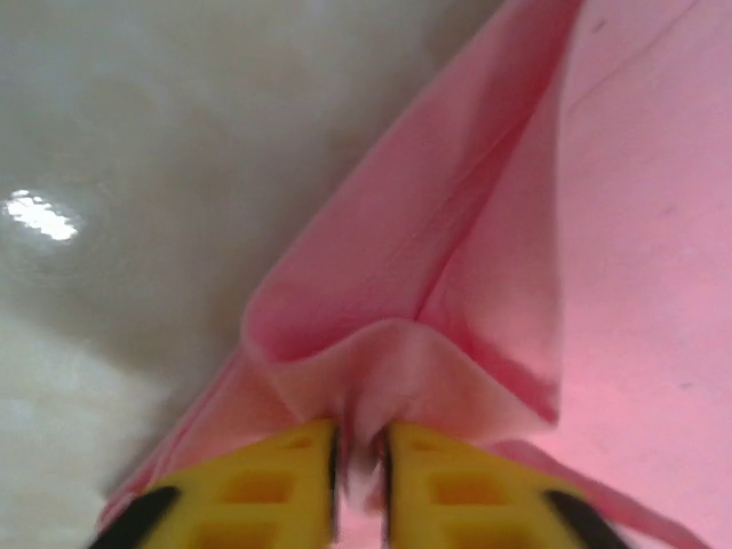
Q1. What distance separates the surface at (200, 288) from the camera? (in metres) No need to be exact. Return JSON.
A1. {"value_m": 0.09}

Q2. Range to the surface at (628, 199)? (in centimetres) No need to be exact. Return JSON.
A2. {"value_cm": 9}

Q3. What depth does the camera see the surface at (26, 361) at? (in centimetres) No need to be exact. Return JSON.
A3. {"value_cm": 9}

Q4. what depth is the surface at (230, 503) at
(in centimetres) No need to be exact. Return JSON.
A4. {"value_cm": 6}

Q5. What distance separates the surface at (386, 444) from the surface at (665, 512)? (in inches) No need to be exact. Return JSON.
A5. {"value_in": 5}

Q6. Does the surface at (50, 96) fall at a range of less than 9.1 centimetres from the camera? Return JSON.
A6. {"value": true}

